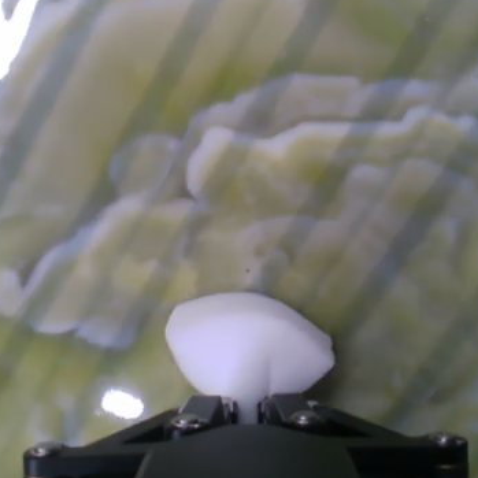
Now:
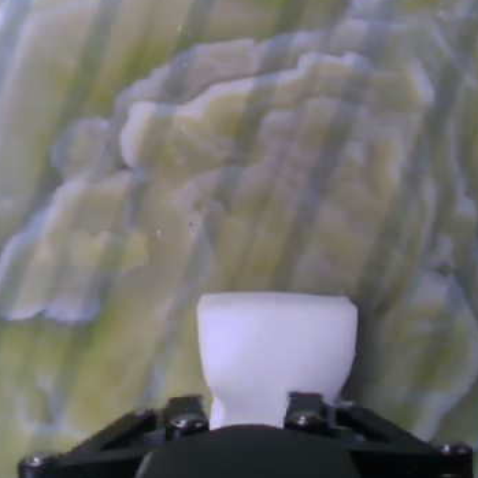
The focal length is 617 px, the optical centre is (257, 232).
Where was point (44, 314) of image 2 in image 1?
[75, 333]
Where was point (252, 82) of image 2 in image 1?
[348, 128]
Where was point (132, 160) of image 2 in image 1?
[196, 189]
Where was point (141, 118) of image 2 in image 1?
[215, 145]
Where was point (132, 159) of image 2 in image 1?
[196, 188]
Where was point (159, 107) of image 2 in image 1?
[237, 136]
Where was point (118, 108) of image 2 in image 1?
[191, 130]
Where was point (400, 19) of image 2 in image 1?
out of view
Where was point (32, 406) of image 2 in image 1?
[47, 423]
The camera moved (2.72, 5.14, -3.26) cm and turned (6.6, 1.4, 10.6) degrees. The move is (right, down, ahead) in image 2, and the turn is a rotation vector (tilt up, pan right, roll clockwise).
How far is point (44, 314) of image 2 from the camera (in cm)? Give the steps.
Same point in image 1: (75, 333)
Lens distortion: small
Corrected for the turn = (75, 333) rotated by (-6.6, -1.4, -10.6) degrees = (82, 443)
Shift in y = 443 − 314 = 129 px
Pixels from centre = 443 − 232 = 211 px
Depth = (focal length × move down − pixels from centre × move ahead) / shift = (617 × 5.14 − 211 × (-3.26)) / 129 = (3171.38 − (-687.86)) / 129 = 3859.24 / 129 = 29.9 cm
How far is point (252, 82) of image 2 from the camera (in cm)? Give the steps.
Same point in image 1: (348, 128)
Lens distortion: small
Corrected for the turn = (348, 128) rotated by (-6.6, -1.4, -10.6) degrees = (318, 187)
Shift in y = 187 − 82 = 105 px
Pixels from centre = 187 − 232 = -45 px
Depth = (focal length × move down − pixels from centre × move ahead) / shift = (617 × 5.14 − (-45) × (-3.26)) / 105 = (3171.38 − 146.7) / 105 = 3024.68 / 105 = 28.8 cm
